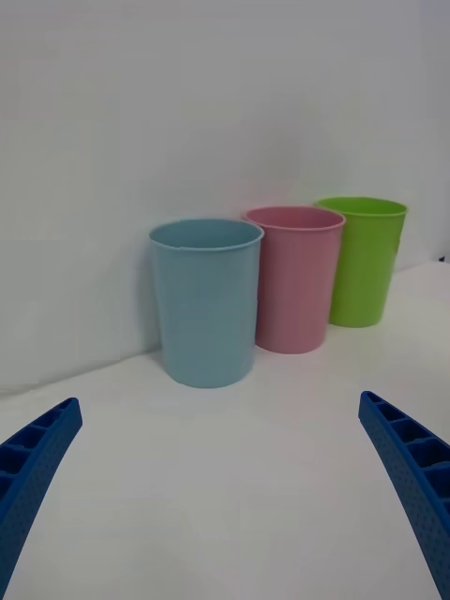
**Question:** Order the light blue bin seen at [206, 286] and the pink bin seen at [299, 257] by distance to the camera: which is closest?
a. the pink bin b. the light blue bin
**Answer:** b.

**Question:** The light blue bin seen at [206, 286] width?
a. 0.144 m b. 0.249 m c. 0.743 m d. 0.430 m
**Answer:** a.

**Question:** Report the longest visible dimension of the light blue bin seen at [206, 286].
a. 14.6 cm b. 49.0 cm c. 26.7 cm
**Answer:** c.

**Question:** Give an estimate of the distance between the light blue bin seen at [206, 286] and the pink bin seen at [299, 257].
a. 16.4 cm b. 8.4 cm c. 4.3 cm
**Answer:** a.

